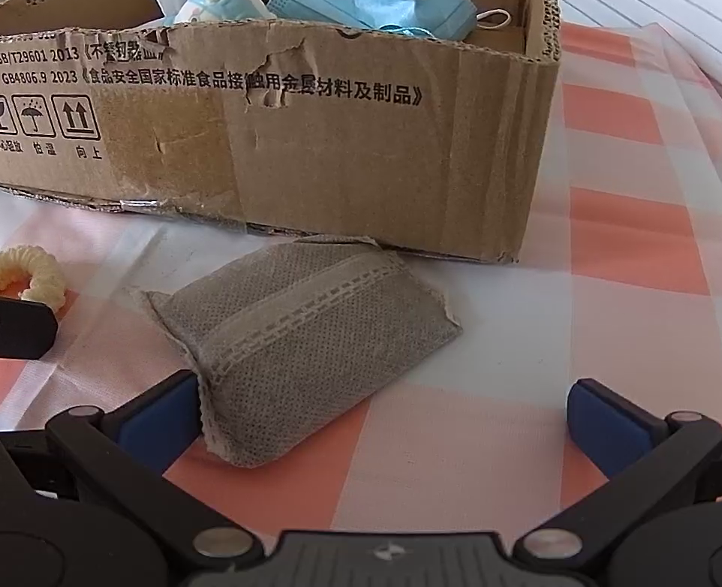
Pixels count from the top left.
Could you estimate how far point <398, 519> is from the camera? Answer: Estimated at 134 millimetres.
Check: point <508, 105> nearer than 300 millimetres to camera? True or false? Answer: True
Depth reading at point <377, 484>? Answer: Looks like 141 millimetres.
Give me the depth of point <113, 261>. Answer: Estimated at 197 millimetres.
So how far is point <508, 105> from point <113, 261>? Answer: Roughly 150 millimetres in a straight line.
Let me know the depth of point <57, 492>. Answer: About 82 millimetres from the camera.
